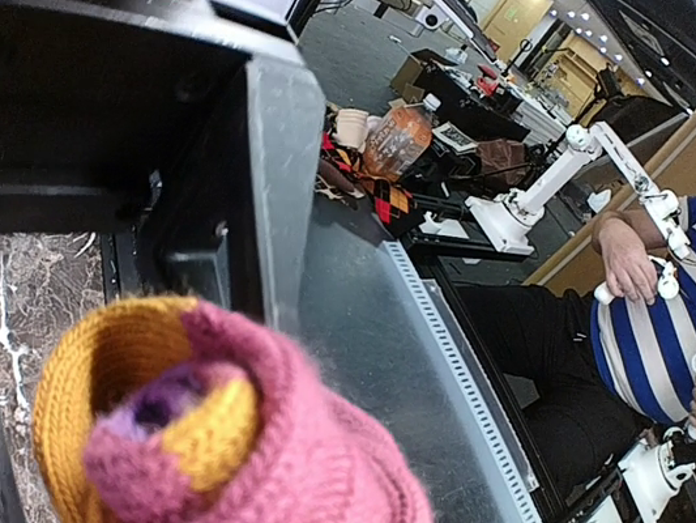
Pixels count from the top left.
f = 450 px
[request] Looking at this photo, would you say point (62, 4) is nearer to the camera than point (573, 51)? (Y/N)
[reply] Y
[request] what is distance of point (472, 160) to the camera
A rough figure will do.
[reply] 3.2 m
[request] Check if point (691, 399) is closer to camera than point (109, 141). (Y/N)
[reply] N
